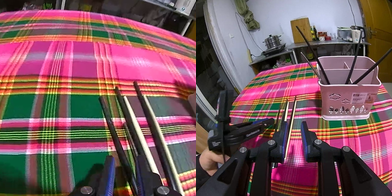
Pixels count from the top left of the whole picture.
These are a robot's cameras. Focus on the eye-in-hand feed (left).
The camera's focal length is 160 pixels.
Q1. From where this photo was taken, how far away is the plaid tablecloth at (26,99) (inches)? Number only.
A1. 6.8

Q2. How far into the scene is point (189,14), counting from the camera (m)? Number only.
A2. 1.015

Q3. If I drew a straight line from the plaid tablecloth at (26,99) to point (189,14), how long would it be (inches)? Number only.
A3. 54.3

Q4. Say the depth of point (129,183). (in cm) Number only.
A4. 12.4

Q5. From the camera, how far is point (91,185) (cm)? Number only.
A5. 8.1

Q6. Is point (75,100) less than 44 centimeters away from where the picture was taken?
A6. yep

